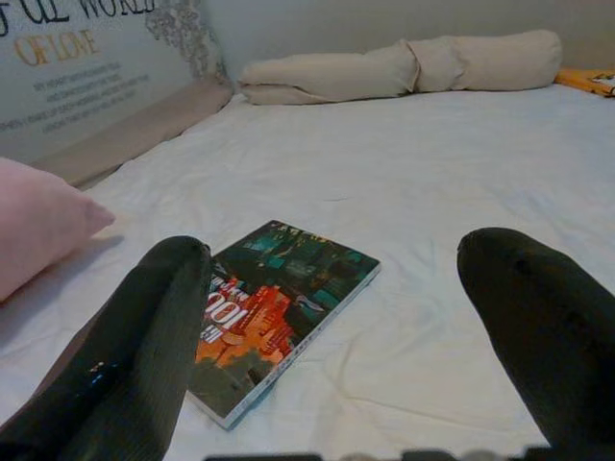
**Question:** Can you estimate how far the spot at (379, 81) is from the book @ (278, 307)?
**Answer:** My estimate is 82.7 cm.

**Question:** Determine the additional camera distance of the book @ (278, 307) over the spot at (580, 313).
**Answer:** Around 26.0 cm, I think.

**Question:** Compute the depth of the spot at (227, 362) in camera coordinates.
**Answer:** 28.0 cm or so.

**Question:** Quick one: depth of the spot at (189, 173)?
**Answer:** That's 67.5 cm.

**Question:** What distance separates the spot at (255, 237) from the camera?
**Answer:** 42.8 cm or so.

